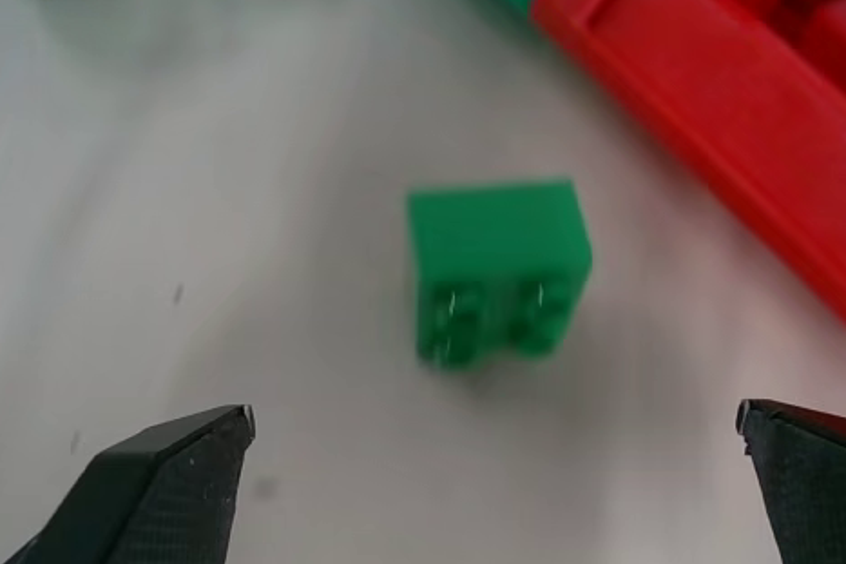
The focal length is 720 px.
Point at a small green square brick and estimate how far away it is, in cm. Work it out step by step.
Pixel: (502, 251)
Edges: (417, 282), (589, 268)
Apparent size = √((589 − 417)² + (282 − 268)²) = 173 px
Real size ≈ 2.8 cm
Distance = focal length × real size / apparent size = 720 × 2.8 / 173 = 11.7 cm
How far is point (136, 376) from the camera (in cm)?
13.7
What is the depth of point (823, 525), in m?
0.081
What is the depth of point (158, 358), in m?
0.138
